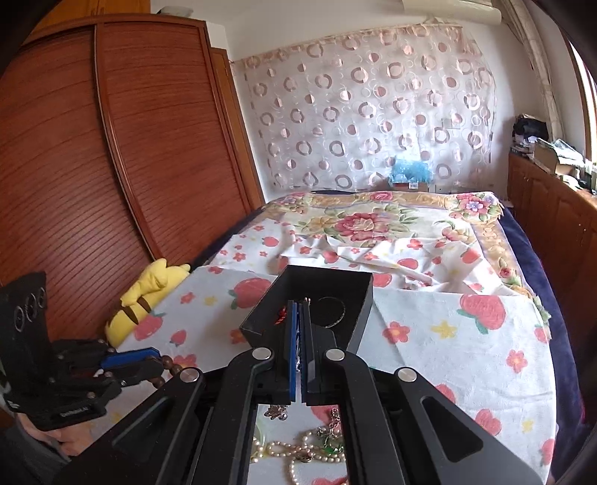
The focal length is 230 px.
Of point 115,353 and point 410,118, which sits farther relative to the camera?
point 410,118

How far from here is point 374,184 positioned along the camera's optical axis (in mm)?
1962

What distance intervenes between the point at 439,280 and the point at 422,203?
0.641m

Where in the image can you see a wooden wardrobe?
[93, 168]

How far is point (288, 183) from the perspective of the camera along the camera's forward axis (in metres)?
2.287

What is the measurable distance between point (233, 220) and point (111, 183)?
76.3cm

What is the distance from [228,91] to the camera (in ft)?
5.827

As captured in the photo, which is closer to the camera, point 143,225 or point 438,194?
point 143,225

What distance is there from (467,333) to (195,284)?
1.637 feet

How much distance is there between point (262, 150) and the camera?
7.147 feet

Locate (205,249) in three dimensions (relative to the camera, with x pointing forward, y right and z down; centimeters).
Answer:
(110.7, -46.8, -0.9)

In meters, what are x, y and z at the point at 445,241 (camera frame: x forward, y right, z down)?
(0.778, 0.590, -0.040)

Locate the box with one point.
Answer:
(309, 309)

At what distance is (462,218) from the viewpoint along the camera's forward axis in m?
0.930

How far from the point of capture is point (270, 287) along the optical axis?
0.306 meters

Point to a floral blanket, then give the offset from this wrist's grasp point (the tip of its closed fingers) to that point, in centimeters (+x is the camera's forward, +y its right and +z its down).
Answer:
(366, 223), offset (97.0, 33.9, -17.6)

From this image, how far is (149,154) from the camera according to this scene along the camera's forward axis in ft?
2.558

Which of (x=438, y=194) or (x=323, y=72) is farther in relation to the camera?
(x=323, y=72)

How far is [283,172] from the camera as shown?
2.237 metres

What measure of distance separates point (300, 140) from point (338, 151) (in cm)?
37.9
